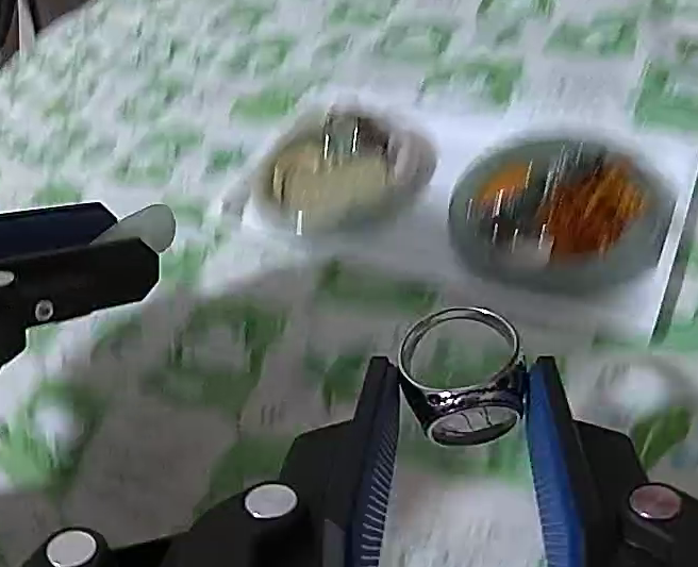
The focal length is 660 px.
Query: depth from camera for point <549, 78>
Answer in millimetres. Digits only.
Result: 254
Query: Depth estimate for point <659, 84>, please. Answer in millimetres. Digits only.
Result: 232
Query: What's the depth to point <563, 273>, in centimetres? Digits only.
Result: 18.7
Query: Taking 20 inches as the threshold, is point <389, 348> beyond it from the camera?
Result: No
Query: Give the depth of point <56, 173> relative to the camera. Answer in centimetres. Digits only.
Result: 33.3
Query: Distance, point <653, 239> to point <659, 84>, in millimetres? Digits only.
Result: 87
